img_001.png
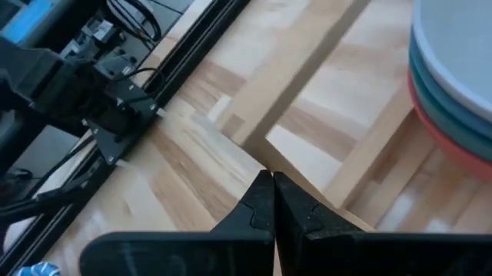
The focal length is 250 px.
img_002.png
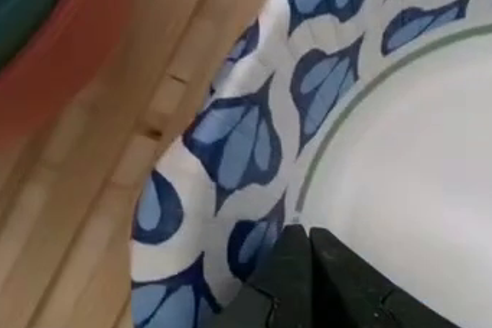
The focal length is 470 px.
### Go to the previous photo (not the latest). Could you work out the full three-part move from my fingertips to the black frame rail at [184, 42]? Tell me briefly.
13.6 centimetres to the left, 6.3 centimetres up and 40.7 centimetres forward, relative to the hand.

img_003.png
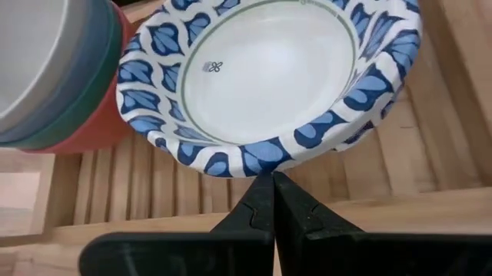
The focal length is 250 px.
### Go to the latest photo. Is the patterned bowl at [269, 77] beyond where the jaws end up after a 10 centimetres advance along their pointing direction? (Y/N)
N.

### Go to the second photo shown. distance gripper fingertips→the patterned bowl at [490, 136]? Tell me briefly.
About 6.9 centimetres straight-line.

